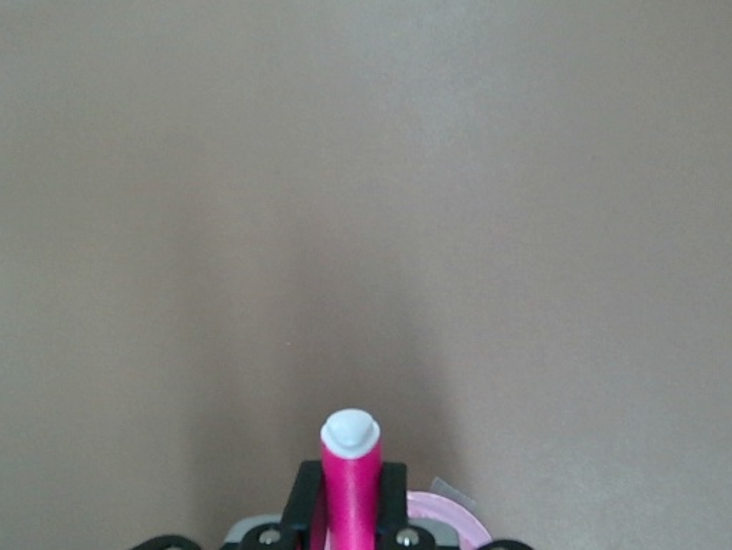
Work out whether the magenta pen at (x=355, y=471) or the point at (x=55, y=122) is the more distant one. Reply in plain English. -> Looks like the point at (x=55, y=122).
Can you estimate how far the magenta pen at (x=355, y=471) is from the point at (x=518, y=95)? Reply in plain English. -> Straight line: 10 inches.
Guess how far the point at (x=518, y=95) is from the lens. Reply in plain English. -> About 13 inches from the camera.
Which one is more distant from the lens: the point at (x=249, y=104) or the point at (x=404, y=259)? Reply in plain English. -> The point at (x=249, y=104) sits farther back.
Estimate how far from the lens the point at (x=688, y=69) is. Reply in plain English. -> The depth is 12 inches.
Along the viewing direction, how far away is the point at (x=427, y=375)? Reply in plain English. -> I'd say 11 inches.
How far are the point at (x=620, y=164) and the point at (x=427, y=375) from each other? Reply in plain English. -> I get 6 inches.
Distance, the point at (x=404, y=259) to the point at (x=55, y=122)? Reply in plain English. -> About 10 inches apart.
